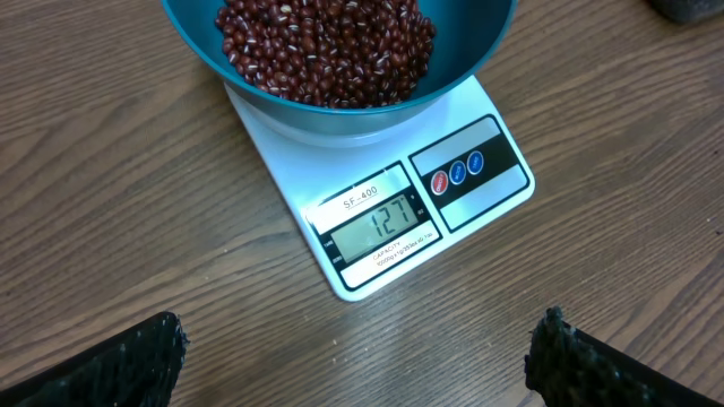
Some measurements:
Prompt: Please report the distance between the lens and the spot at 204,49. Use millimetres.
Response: The range from the camera to the spot at 204,49 is 180 mm.

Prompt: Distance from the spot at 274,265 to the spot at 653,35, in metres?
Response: The spot at 653,35 and the spot at 274,265 sit about 0.356 m from each other.

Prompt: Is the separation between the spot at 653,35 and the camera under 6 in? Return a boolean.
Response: false

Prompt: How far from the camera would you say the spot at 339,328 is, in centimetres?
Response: The estimated depth of the spot at 339,328 from the camera is 22.5 cm.

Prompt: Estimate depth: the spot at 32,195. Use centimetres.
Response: In this image, the depth of the spot at 32,195 is roughly 22.3 cm.

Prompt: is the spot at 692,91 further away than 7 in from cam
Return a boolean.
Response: true

